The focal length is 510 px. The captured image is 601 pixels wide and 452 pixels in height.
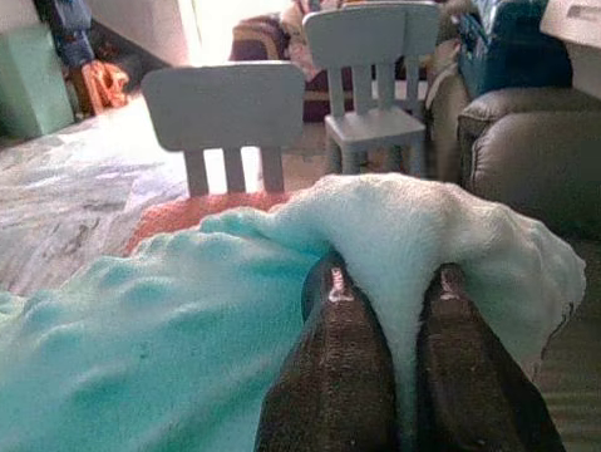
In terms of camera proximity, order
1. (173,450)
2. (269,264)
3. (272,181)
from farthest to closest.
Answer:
(272,181) > (269,264) > (173,450)

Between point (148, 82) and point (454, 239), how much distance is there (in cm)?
124.7

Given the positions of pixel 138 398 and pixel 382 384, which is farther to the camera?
pixel 138 398

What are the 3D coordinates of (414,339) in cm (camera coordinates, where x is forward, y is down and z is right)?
(7.3, 1.7, 1.7)

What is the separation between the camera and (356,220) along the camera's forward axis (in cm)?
9.6

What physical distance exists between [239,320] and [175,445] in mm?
26

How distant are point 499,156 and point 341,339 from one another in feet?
2.809

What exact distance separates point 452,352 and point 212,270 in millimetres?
69

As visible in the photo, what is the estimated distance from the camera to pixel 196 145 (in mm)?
1273

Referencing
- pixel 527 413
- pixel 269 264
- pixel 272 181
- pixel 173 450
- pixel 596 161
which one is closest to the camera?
pixel 527 413

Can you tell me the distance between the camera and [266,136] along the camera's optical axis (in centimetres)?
125.7

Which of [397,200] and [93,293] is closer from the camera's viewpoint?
[397,200]

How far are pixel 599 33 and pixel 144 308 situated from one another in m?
0.973

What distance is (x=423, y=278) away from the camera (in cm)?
8.0

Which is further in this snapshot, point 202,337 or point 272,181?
point 272,181

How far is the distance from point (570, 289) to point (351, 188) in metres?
0.075

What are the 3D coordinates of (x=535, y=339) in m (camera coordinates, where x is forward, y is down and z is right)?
(0.114, 0.027, 0.055)

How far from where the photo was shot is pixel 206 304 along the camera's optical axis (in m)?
0.108

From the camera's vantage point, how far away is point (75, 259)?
1852mm

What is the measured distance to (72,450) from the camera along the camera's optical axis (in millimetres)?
88

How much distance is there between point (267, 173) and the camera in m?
1.288

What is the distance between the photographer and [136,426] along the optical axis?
89 mm

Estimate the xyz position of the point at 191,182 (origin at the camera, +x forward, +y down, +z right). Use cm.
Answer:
(131.4, -11.0, -27.4)
